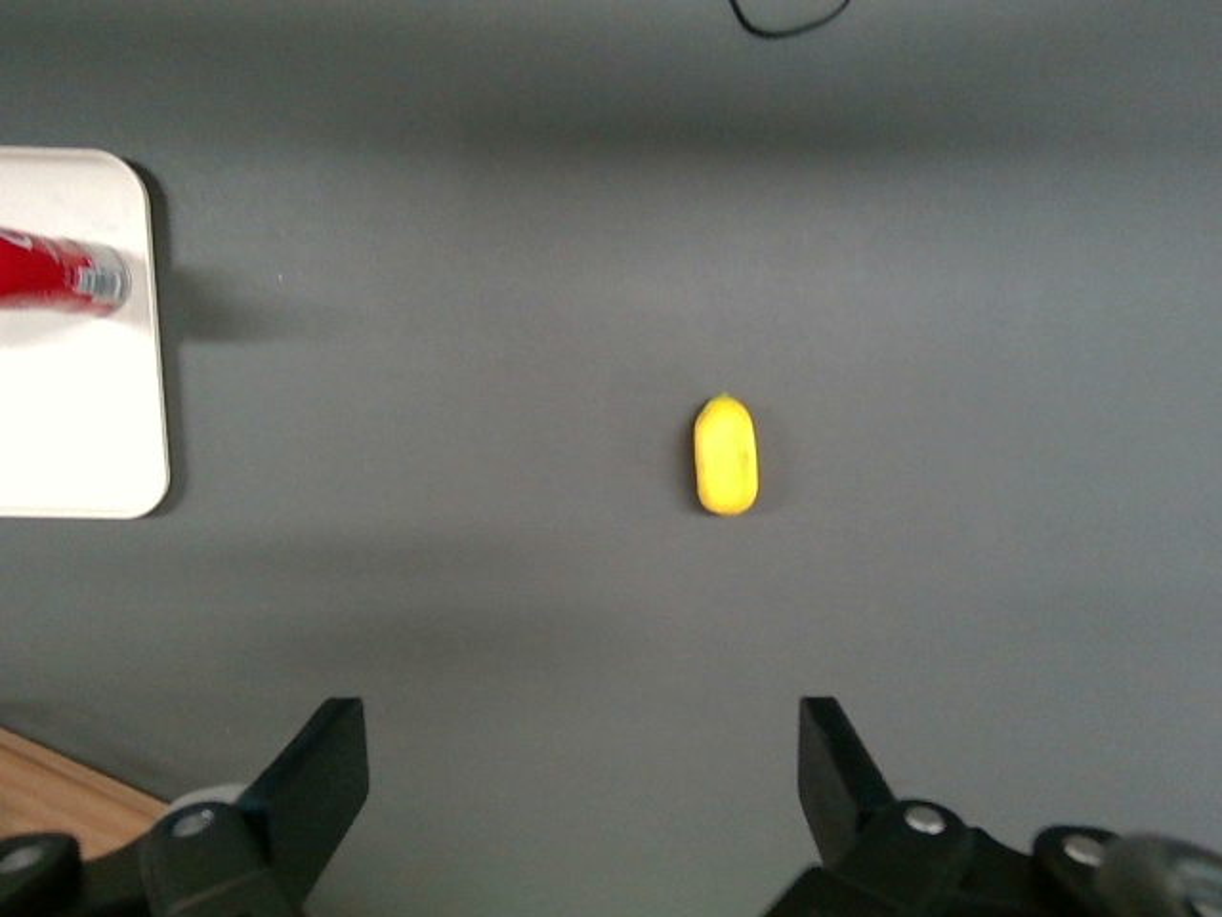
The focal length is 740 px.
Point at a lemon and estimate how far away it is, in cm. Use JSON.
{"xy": [724, 455], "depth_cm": 52.0}
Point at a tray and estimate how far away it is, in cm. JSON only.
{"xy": [86, 419], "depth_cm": 55.5}
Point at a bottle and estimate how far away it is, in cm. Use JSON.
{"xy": [58, 274], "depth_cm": 47.0}
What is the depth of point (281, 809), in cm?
10.7
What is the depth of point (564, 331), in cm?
55.1
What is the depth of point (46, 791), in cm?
56.0
